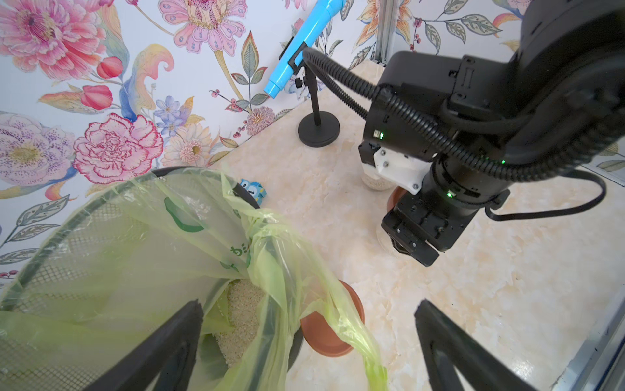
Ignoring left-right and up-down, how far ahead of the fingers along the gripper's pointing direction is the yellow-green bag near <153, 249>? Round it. Approx. 0.14 m.
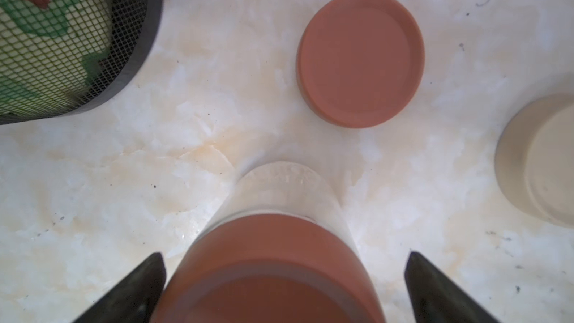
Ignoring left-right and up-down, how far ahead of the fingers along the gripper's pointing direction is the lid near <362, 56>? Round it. Approx. 0.10 m.
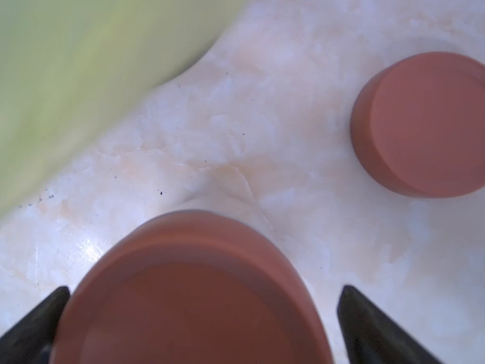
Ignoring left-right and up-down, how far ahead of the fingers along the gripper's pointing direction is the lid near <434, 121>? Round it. Approx. 0.09 m.
